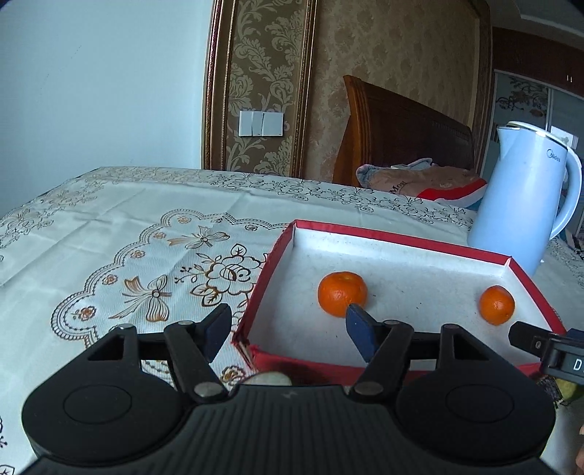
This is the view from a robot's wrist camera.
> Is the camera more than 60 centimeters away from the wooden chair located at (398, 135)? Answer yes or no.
yes
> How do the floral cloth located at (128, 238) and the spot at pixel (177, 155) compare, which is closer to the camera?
the floral cloth located at (128, 238)
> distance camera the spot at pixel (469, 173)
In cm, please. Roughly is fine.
162 centimeters
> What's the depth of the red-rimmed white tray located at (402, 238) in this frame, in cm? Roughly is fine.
31 centimeters
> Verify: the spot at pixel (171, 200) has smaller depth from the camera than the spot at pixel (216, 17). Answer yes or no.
yes
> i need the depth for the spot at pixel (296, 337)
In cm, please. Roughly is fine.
21 centimeters
